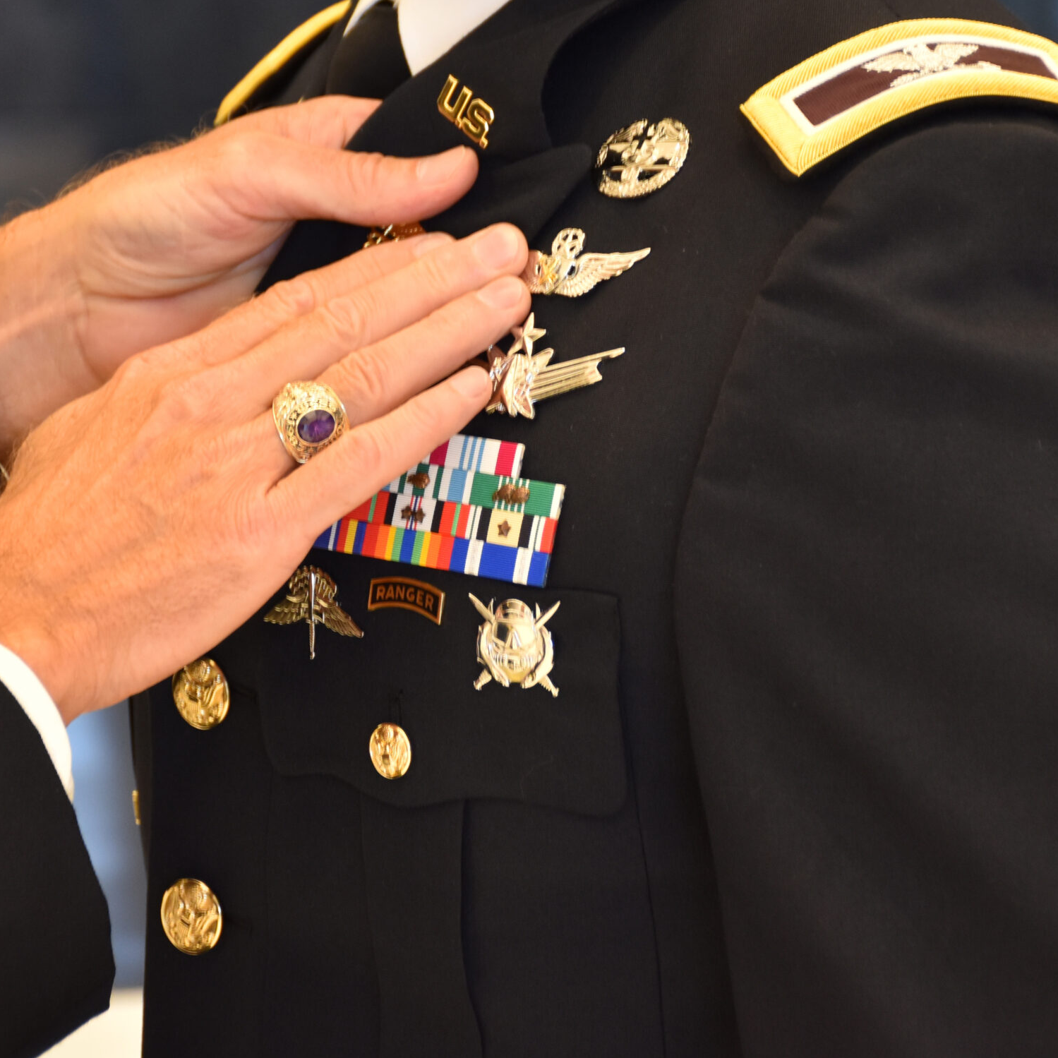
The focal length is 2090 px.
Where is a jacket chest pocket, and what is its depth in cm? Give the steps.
Pixel: (447, 699)
Edge pixels: (234, 677), (617, 710)
Size in the image = √((617 − 234)² + (710 − 677)²) = 384 px
Actual size ≈ 11.0 cm
Distance = focal length × actual size ÷ size in the image = 2090 × 11.0 ÷ 384 = 59.9 cm
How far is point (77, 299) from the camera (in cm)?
78.9
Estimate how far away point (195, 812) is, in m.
0.667
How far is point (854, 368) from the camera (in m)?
0.529
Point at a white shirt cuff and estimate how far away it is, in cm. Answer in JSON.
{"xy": [3, 673], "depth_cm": 60.6}
